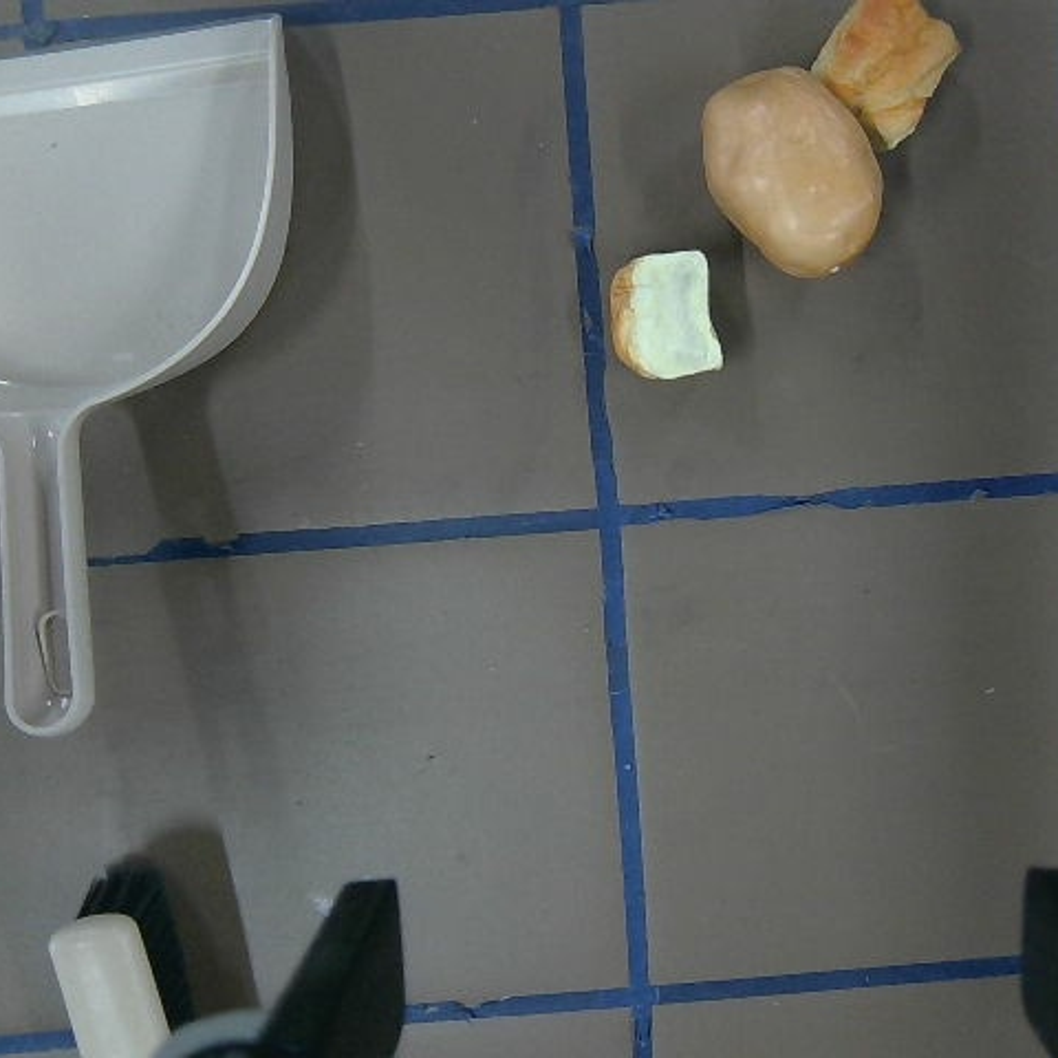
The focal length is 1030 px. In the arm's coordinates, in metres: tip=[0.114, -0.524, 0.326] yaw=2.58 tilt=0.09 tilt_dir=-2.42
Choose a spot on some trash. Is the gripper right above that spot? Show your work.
Trash: pixel (787, 170)
Where the gripper would land: (640, 632)
Gap right in the image ≈ 0.063 m
Gap up in the image ≈ 0.194 m
Image right, in the arm's axes = (cos(yaw), sin(yaw)) = (cos(2.58), sin(2.58)) = (-0.846, 0.533)
Image up, in the arm's axes = (-sin(yaw), cos(yaw)) = (-0.533, -0.846)
Move = gap right · image right + gap up · image up = 0.063 · (-0.846, 0.533) + 0.194 · (-0.533, -0.846) = (-0.157, -0.131) m
Target = tip + move = (0.114, -0.524) + (-0.157, -0.131) = (-0.043, -0.655) m
Distance to move = √((-0.157)² + (-0.131)²) = 0.204 m
Lined up (within 0.02 m)? 0.204 ≥ 0.02, so no
